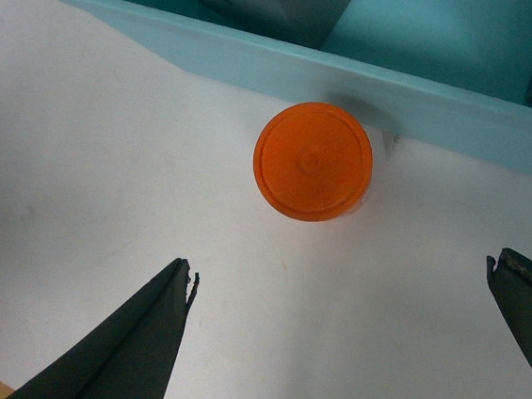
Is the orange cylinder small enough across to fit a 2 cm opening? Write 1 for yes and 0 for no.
0
